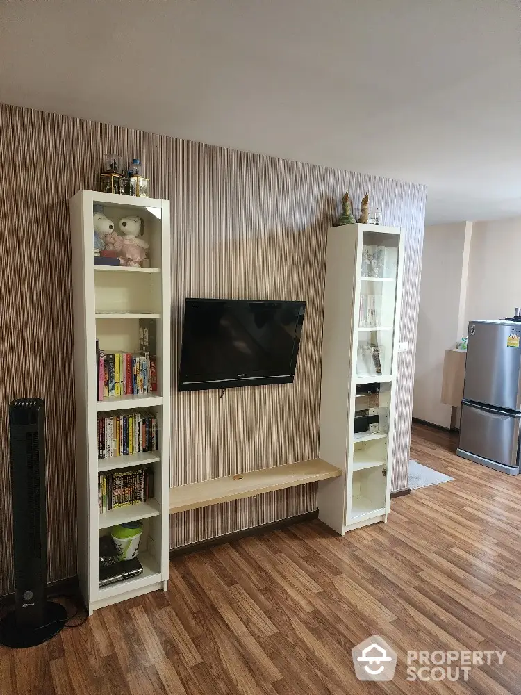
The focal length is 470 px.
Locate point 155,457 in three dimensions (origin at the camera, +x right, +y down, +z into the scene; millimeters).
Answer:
(-589, 621, 2658)

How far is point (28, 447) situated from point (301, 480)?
1739 mm

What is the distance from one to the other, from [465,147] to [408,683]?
2863 millimetres

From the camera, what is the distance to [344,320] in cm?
332

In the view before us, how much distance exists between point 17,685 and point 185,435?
1452 millimetres

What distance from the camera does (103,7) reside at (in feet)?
4.94

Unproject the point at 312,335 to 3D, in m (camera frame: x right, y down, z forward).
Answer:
(0.39, -0.09, 3.48)

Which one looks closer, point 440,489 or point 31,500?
point 31,500

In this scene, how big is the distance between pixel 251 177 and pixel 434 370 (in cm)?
406

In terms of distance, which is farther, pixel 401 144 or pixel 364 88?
pixel 401 144

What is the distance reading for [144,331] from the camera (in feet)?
8.91

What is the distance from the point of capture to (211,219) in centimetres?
297

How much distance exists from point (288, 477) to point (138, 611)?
1216 millimetres

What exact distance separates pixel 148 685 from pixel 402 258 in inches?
116

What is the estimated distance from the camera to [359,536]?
11.2 feet

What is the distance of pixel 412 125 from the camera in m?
2.47

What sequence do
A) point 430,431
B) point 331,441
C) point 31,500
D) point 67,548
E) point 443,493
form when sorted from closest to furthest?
point 31,500 < point 67,548 < point 331,441 < point 443,493 < point 430,431

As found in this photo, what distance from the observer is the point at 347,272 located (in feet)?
10.8

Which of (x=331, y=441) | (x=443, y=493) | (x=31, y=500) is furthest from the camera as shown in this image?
(x=443, y=493)

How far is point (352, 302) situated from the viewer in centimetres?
326

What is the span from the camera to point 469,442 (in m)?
5.11

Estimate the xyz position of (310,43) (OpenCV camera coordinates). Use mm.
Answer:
(179, -1082, 1678)

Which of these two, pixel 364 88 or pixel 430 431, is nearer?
pixel 364 88
